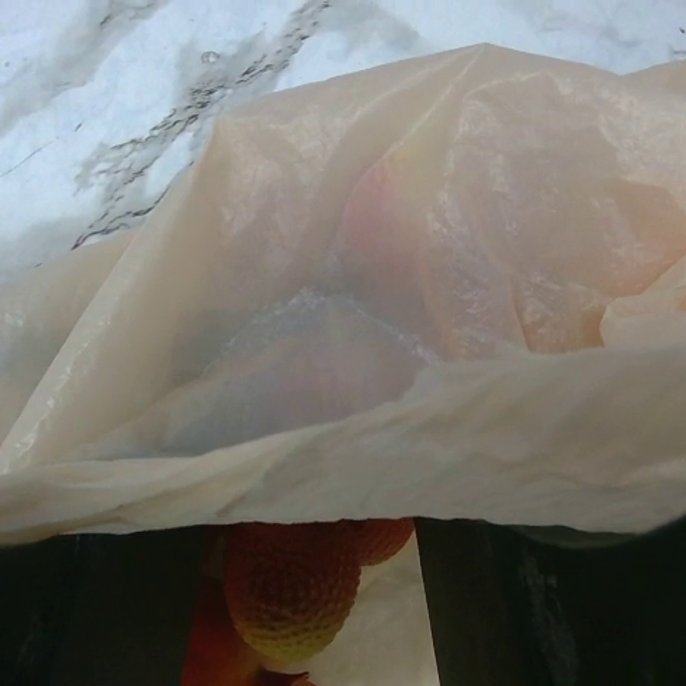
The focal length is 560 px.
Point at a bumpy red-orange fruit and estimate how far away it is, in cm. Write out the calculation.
Location: (289, 586)
Opposite edges: (225, 597), (356, 595)
Size in pixels = √((356 − 225)² + (597 − 595)²) = 131 px
Actual size ≈ 2.9 cm
Distance = focal length × actual size / size in pixels = 560 × 2.9 / 131 = 12.4 cm
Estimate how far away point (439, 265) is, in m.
0.17
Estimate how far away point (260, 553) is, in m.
0.12
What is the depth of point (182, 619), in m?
0.11
